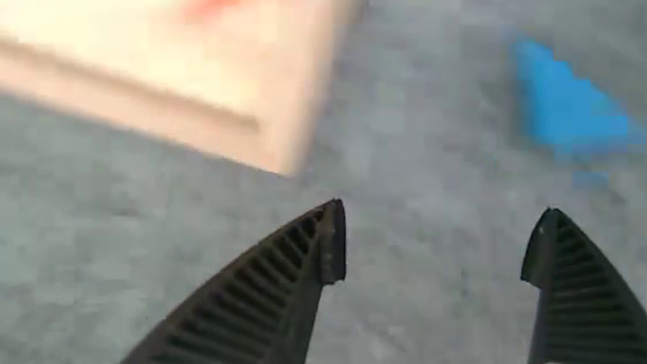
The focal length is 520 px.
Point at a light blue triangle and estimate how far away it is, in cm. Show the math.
Pixel: (572, 118)
Endpoints: (539, 143), (587, 80)
Size in the image = √((587 - 539)² + (143 - 80)²) = 79 px
True size ≈ 2.3 cm
Depth = focal length · true size / size in the image = 520 · 2.3 / 79 = 15.1 cm
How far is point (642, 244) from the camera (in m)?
0.186
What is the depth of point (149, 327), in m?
0.185
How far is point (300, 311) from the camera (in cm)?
9.9
